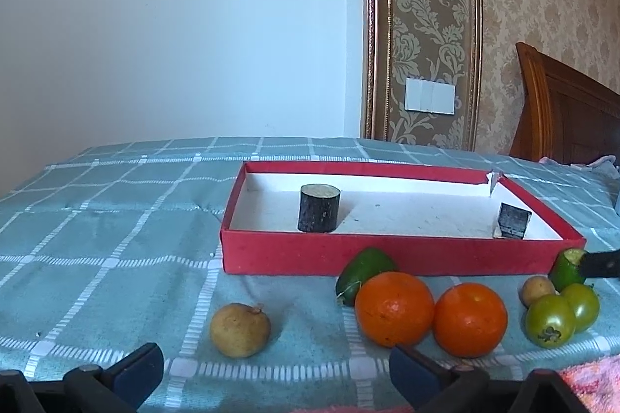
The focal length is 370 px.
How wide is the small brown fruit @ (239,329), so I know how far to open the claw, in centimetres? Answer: 3.1
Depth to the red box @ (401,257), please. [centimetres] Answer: 24.4
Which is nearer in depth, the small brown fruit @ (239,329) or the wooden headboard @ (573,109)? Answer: small brown fruit
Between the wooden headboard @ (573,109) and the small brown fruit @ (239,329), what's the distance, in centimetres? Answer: 152.8
